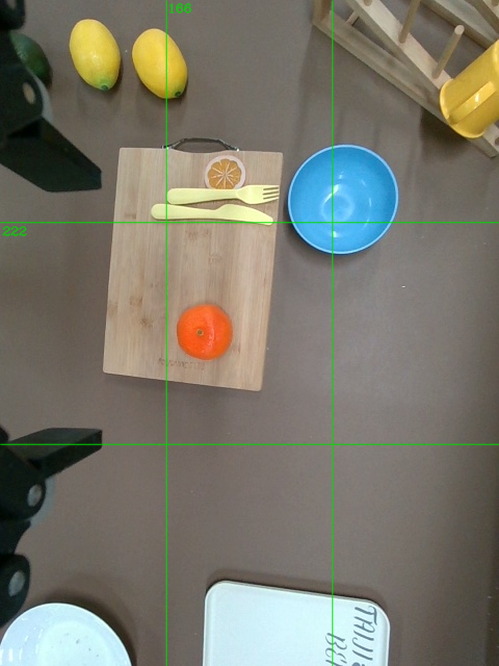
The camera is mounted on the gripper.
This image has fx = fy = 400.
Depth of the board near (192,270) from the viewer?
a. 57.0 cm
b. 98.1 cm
a
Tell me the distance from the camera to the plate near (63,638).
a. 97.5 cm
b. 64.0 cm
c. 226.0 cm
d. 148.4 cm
b
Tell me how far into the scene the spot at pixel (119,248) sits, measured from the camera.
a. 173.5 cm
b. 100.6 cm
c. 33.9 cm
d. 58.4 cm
d
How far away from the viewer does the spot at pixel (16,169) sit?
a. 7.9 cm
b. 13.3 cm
b
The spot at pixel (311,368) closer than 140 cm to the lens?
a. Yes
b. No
a
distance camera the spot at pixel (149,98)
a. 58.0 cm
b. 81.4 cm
a
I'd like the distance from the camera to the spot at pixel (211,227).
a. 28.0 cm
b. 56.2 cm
b
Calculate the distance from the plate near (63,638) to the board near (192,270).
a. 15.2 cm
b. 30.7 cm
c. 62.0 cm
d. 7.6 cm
c
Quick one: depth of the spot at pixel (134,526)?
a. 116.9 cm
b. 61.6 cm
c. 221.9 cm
b
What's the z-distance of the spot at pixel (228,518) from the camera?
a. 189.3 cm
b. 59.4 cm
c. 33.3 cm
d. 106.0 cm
b
